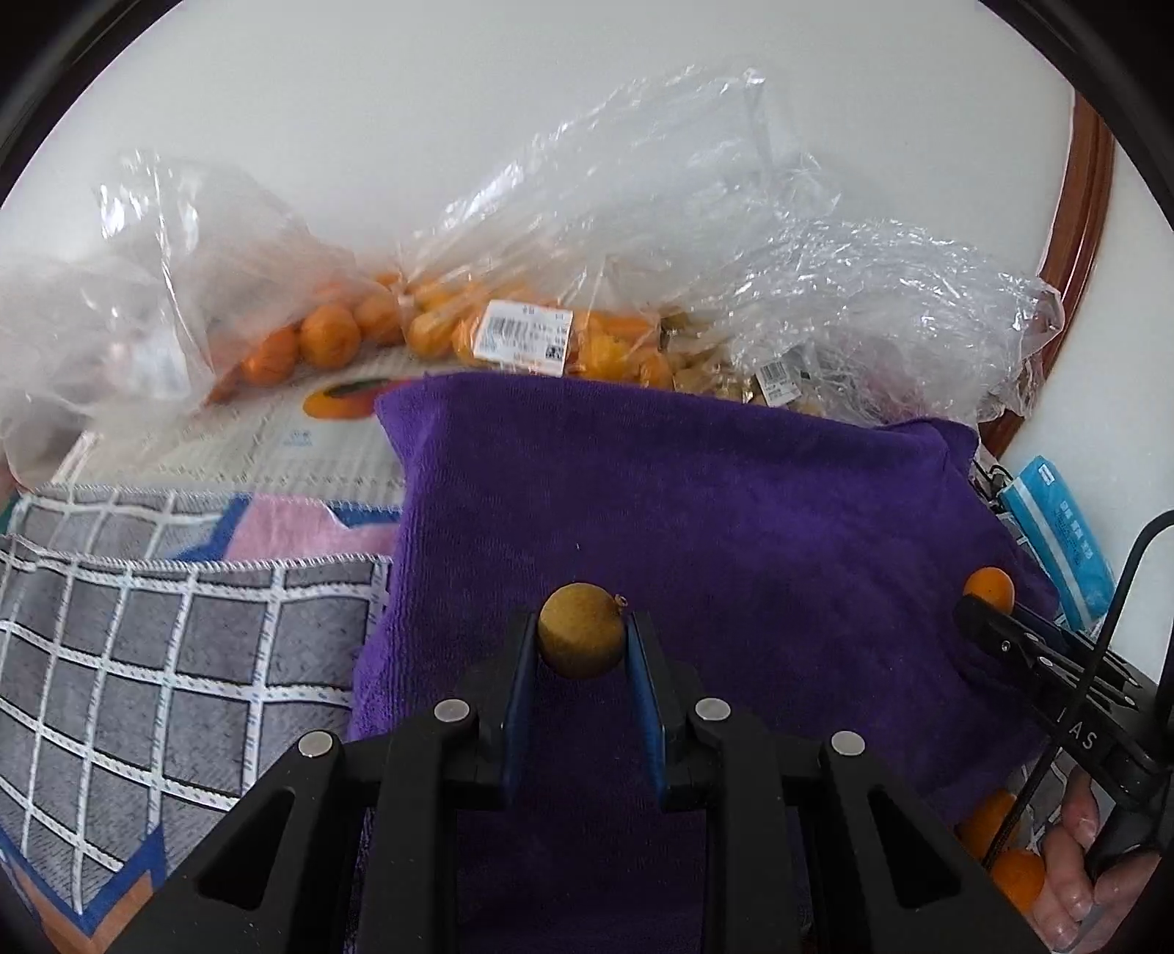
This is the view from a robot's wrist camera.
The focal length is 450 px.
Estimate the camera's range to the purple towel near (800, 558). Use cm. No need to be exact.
19 cm
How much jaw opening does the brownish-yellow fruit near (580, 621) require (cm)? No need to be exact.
2 cm
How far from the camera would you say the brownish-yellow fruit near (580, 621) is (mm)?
108 mm
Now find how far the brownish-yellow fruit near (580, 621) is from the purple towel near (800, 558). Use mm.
132 mm
